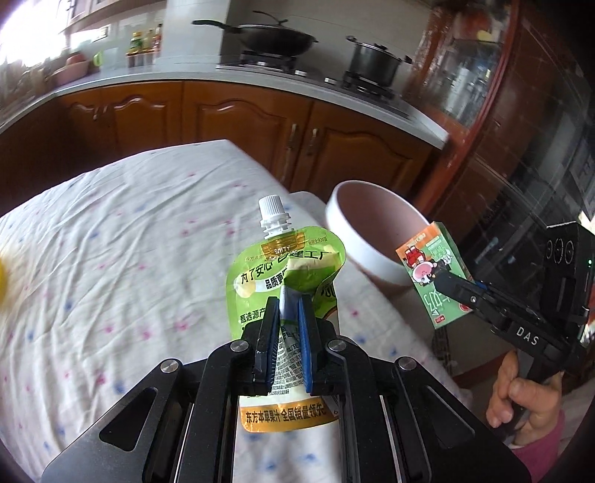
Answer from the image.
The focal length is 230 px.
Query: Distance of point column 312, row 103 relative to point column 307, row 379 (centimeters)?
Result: 74 centimeters
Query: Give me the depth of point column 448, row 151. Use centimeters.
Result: 64 centimeters
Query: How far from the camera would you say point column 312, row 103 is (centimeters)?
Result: 62 centimeters
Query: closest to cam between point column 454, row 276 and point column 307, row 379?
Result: Point column 307, row 379
